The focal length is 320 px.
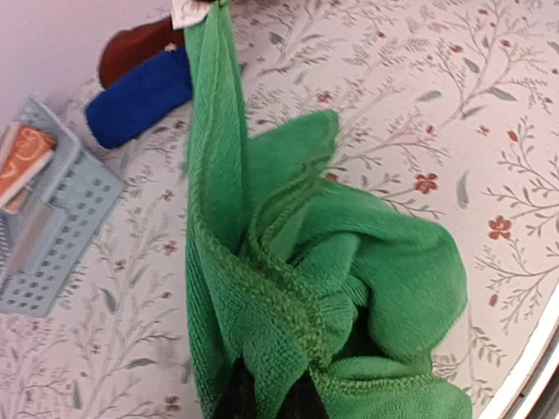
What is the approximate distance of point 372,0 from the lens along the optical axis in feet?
1.049

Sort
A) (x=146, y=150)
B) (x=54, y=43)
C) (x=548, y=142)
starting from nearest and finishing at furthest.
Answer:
(x=548, y=142) < (x=146, y=150) < (x=54, y=43)

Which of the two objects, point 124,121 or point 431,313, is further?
point 124,121

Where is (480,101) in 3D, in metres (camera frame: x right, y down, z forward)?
(0.169, -0.090, 0.227)

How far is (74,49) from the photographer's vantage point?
17.72 inches

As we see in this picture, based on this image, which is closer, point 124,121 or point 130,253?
point 130,253

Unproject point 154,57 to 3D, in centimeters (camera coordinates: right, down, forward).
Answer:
(-13.3, -16.3, 30.4)

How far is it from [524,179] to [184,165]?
29.6 centimetres

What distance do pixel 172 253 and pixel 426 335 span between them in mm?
209

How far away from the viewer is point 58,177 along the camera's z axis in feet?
0.788

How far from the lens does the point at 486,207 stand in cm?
19.6

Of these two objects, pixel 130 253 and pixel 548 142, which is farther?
pixel 130 253

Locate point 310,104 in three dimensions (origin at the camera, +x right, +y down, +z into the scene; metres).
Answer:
(0.029, -0.095, 0.283)

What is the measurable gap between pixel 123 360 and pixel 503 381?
0.956ft

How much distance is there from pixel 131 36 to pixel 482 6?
43.0 cm

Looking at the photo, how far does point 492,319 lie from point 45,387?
0.424 meters

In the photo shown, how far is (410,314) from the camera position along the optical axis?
140mm

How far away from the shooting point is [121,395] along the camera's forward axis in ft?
0.747

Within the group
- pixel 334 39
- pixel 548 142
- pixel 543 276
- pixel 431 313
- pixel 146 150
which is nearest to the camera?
pixel 431 313

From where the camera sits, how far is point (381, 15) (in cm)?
30.4

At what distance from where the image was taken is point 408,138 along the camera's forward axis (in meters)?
0.237

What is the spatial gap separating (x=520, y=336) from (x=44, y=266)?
40.7 cm

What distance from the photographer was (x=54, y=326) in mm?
285
